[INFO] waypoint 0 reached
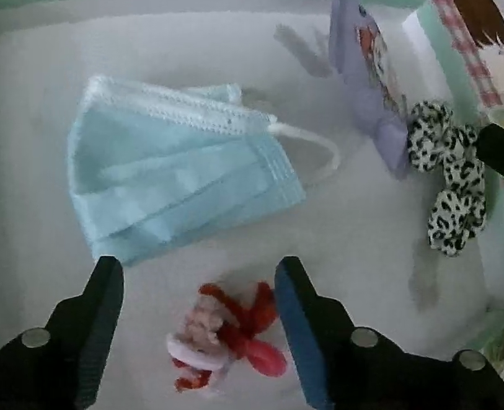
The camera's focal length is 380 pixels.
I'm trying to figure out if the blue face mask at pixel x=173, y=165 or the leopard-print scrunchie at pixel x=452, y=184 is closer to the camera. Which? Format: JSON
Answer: {"estimate": "blue face mask"}
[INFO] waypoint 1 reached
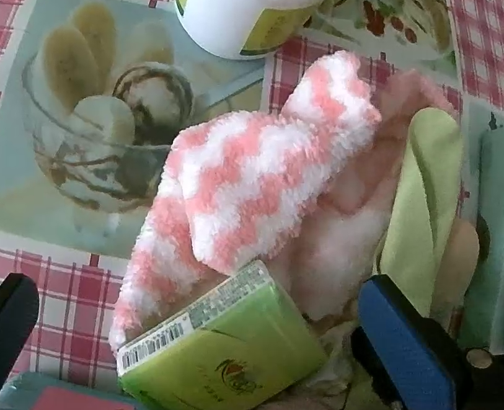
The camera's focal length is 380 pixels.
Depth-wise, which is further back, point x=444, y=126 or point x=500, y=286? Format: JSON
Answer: {"estimate": "point x=500, y=286"}
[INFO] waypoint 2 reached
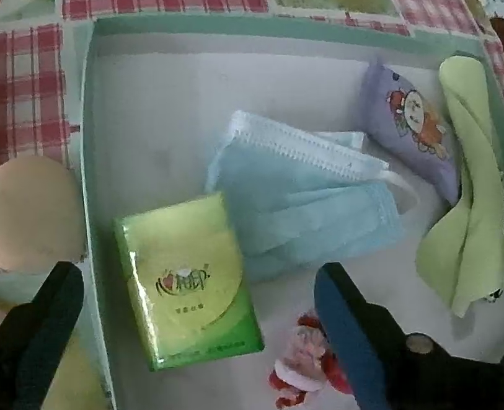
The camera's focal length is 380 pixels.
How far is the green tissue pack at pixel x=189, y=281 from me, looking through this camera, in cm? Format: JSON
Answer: {"estimate_cm": 13.6}
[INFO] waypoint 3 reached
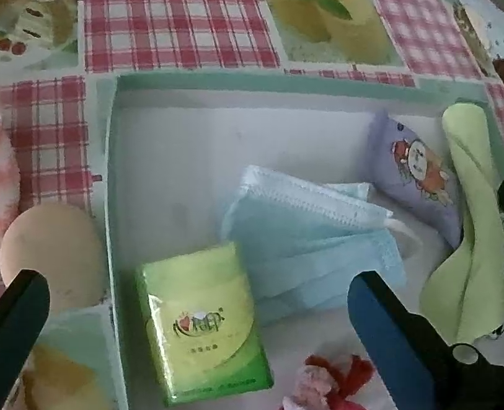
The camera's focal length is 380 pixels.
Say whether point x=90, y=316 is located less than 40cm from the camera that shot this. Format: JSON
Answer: {"estimate": true}
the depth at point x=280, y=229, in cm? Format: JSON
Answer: {"estimate_cm": 18.1}
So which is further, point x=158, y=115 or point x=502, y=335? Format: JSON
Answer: {"estimate": "point x=502, y=335"}
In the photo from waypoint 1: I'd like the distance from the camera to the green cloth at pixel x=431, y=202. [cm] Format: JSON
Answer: {"estimate_cm": 14.5}
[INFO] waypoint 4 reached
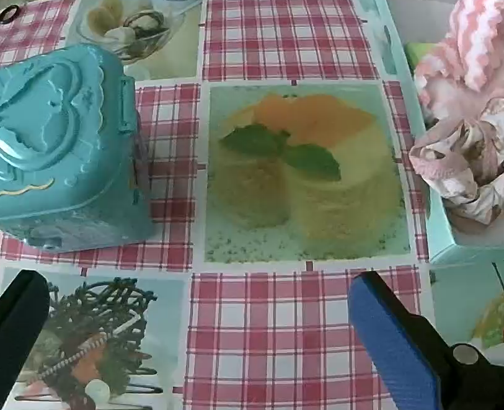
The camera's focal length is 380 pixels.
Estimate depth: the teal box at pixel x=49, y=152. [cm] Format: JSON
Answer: {"estimate_cm": 12.2}
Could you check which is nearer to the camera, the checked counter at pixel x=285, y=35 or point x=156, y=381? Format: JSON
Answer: {"estimate": "point x=156, y=381"}
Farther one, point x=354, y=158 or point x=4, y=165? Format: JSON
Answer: {"estimate": "point x=354, y=158"}
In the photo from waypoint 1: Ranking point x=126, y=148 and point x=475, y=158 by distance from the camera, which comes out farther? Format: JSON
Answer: {"estimate": "point x=475, y=158"}
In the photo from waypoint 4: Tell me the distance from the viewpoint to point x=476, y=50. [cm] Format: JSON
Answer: {"estimate_cm": 17.3}
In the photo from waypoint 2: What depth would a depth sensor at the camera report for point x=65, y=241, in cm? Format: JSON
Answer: {"estimate_cm": 14.1}
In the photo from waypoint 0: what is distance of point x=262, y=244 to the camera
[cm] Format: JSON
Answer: {"estimate_cm": 17.5}
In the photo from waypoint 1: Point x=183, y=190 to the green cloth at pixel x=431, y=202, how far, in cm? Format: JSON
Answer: {"estimate_cm": 9.9}
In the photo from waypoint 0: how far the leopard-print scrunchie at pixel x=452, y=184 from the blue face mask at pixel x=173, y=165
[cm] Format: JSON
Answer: {"estimate_cm": 15.4}
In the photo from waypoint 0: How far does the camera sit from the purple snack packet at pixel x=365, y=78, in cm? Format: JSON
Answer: {"estimate_cm": 16.0}
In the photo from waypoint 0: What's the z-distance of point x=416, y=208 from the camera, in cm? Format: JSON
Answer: {"estimate_cm": 21.7}
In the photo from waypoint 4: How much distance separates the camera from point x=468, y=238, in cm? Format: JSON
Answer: {"estimate_cm": 19.1}
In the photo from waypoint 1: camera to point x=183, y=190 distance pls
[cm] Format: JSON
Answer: {"estimate_cm": 12.8}
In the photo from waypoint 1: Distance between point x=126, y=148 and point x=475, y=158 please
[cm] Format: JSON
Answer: {"estimate_cm": 19.3}
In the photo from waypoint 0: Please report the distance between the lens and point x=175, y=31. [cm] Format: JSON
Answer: {"estimate_cm": 18.0}
